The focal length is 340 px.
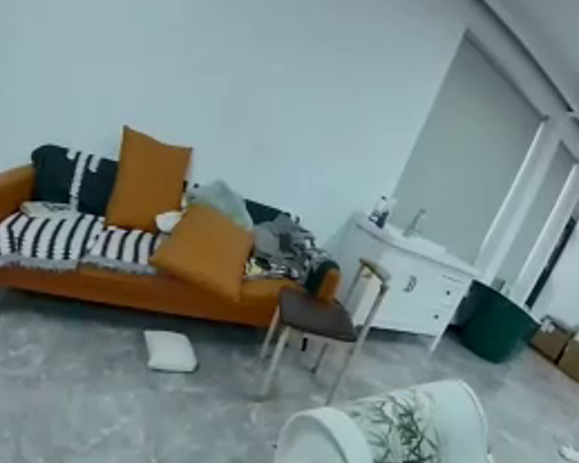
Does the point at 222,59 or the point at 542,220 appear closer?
the point at 222,59

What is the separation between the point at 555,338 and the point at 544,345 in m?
0.190

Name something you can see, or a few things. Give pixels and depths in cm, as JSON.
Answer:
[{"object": "white paper cup", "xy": [399, 448], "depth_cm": 8.7}]

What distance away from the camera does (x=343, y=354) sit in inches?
78.62

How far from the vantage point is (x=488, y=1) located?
2.070m

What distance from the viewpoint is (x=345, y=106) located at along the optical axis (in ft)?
7.159

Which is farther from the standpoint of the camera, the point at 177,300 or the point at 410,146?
the point at 410,146

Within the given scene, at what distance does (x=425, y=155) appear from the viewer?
2.606m

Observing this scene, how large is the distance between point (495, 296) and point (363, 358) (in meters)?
1.548

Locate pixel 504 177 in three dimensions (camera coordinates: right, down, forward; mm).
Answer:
(2132, -623, 3023)

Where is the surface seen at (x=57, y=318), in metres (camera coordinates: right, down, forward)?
(-1.082, 0.354, 1.418)

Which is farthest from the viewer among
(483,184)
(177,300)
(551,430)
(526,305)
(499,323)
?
(526,305)

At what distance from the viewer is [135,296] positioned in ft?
4.661

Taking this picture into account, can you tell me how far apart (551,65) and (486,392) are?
2930 millimetres

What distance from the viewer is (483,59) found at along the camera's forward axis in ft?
8.245

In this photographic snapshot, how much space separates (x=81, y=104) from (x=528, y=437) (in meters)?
3.309

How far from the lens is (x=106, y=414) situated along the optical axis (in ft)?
3.350

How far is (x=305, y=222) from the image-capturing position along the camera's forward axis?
2331 mm
